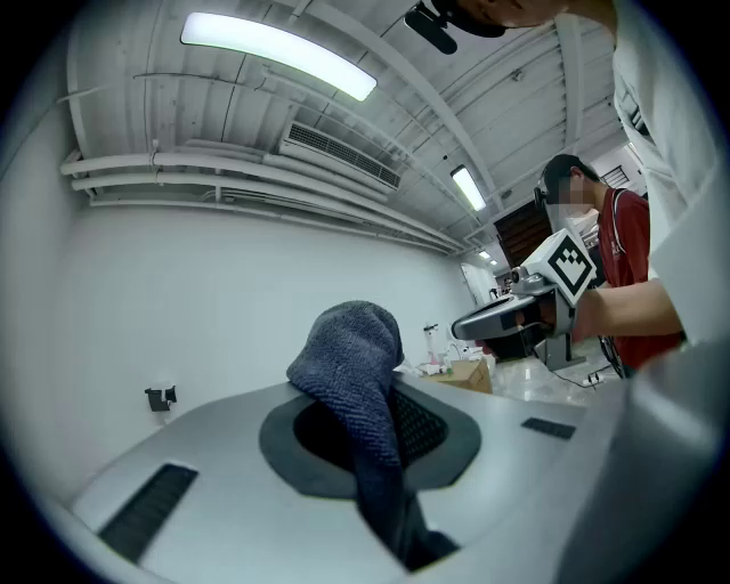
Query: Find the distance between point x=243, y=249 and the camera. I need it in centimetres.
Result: roughly 127.0 cm
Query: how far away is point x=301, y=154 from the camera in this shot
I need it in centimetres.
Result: roughly 115.6 cm
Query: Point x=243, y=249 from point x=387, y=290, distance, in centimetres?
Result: roughly 167.3 cm
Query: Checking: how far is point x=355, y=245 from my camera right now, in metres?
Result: roughly 2.175 m
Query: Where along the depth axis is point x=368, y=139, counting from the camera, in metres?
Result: roughly 1.373 m
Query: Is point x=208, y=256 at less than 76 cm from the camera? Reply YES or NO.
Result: NO
